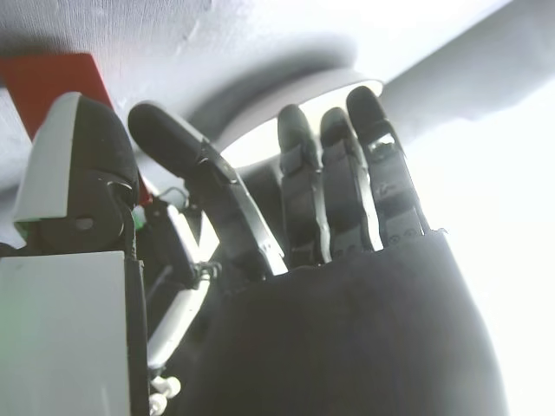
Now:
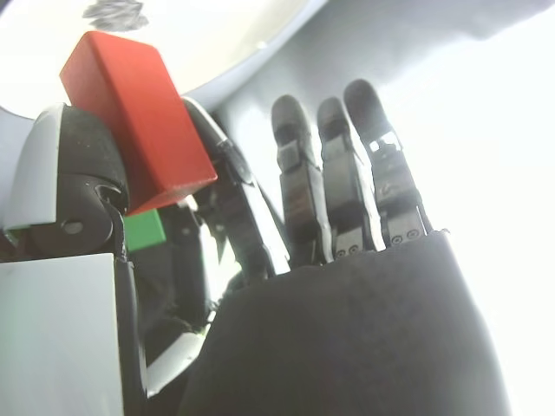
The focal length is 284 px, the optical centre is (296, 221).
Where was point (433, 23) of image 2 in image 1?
[450, 110]
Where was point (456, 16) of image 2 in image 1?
[467, 106]
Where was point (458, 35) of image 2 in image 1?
[468, 119]
